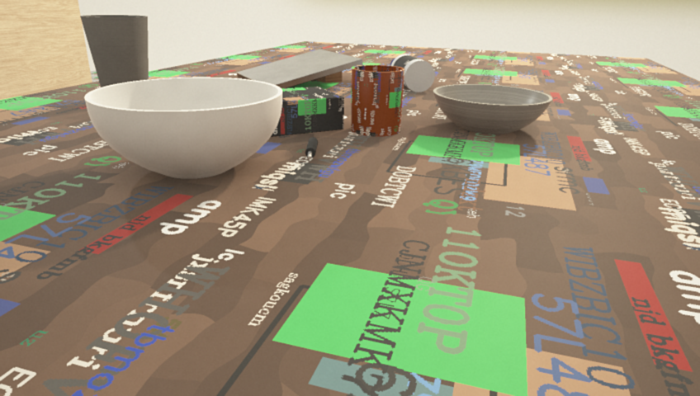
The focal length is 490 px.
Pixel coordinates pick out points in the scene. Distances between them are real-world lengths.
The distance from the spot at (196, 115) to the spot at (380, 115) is 0.222 metres.
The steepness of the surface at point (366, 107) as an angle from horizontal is 89°.
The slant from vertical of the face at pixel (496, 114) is 27°.
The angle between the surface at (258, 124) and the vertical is 11°.
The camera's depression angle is 22°.
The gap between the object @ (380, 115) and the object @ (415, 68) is 0.212 metres.
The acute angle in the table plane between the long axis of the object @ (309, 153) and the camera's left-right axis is 90°.
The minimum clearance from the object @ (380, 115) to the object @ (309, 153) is 0.059 metres.
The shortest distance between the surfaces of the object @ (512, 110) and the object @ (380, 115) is 0.038 metres.
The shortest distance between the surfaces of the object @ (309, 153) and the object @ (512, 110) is 0.144 metres.
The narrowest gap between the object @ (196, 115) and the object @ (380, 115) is 0.106 metres.
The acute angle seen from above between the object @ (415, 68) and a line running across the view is 79°.
